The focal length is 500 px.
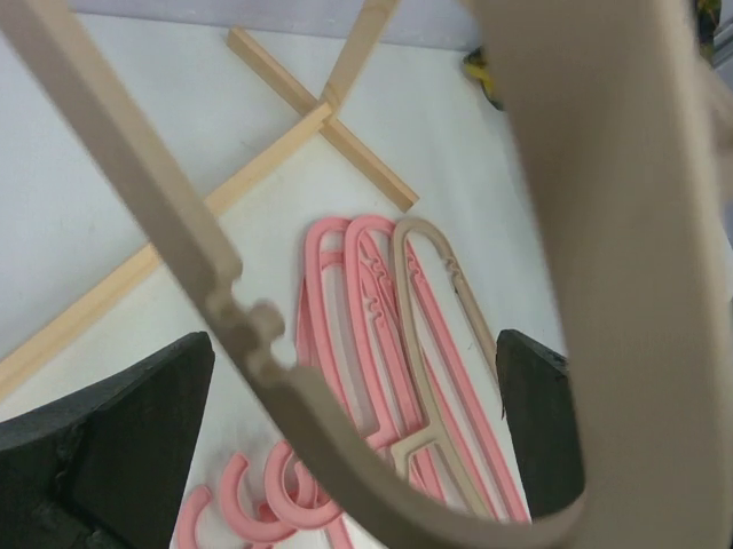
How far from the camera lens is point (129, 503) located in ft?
0.306

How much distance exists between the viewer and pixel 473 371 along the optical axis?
518 millimetres

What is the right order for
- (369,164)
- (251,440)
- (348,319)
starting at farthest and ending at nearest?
(369,164) → (348,319) → (251,440)

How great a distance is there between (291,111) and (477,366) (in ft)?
1.113

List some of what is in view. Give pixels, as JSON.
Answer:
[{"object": "beige hanger", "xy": [599, 285]}]

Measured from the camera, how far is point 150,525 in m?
0.103

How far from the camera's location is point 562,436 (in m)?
0.100

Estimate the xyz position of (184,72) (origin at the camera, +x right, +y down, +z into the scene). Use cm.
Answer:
(-18.7, -20.8, 50.6)

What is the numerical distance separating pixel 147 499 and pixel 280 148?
1.340 feet

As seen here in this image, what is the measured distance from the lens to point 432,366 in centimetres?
49.9

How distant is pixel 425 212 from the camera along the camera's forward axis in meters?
0.562

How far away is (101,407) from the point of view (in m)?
0.086

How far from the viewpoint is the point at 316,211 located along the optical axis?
510 mm

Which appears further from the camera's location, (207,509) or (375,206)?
(375,206)

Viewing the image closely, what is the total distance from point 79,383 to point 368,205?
0.317m

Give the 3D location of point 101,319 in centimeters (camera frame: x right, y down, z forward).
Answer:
(-22.0, 3.8, 40.5)

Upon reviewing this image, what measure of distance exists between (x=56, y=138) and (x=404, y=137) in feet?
1.173

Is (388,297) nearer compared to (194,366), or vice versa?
(194,366)
